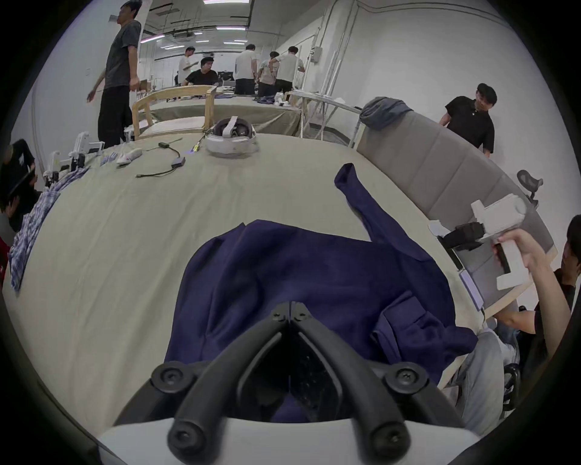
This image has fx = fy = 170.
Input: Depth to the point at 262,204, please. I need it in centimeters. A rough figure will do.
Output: It's about 40 centimeters away.
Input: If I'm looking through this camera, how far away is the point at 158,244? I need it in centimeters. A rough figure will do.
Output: I'd say 26 centimeters.
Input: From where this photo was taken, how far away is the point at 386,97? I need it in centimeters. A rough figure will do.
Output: Depth: 64 centimeters.
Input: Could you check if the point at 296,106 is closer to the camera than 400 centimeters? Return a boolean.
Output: true
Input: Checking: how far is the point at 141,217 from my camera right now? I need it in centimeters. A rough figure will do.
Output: About 29 centimeters.
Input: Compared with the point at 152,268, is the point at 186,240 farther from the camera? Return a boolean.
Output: true
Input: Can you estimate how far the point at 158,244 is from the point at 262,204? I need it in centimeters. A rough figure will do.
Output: About 24 centimeters apart.
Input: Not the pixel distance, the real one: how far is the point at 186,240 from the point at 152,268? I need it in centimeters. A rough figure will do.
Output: That's roughly 8 centimeters.
